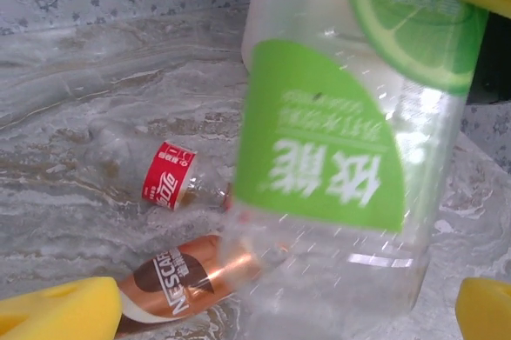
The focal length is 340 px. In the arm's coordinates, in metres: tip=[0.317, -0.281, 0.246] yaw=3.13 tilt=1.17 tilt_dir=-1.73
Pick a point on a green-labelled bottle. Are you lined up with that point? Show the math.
Green-labelled bottle: pixel (339, 160)
Where the gripper would land if lowered vertically: (287, 297)
Gap right in the image ≈ 0.001 m
Gap up in the image ≈ 0.020 m
Image right, in the arm's axes = (cos(yaw), sin(yaw)) = (cos(3.13), sin(3.13)) = (-1.000, 0.012)
Image up, in the arm's axes = (-sin(yaw), cos(yaw)) = (-0.012, -1.000)
Move = gap right × image right + gap up × image up = 0.001 × (-1.000, 0.012) + 0.020 × (-0.012, -1.000) = (-0.001, -0.020) m
New position = tip + move = (0.317, -0.281) + (-0.001, -0.020) = (0.316, -0.301) m
Length of the move = √((-0.001)² + (-0.020)²) = 0.02002 m
Lined up (within 0.02 m)? 0.02002 ≥ 0.02, so no
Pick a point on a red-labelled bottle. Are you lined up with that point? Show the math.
Red-labelled bottle: pixel (166, 178)
Where the gripper would land if lowered vertically: (287, 297)
Gap right in the image ≈ -0.056 m
Gap up in the image ≈ 0.153 m
Image right, in the arm's axes = (cos(yaw), sin(yaw)) = (cos(3.13), sin(3.13)) = (-1.000, 0.012)
Image up, in the arm's axes = (-sin(yaw), cos(yaw)) = (-0.012, -1.000)
Move = gap right × image right + gap up × image up = -0.056 × (-1.000, 0.012) + 0.153 × (-0.012, -1.000) = (0.054, -0.154) m
New position = tip + move = (0.317, -0.281) + (0.054, -0.154) = (0.371, -0.435) m
Length of the move = √(0.054² + (-0.154)²) = 0.163 m
Lined up (within 0.02 m)? 0.163 ≥ 0.02, so no
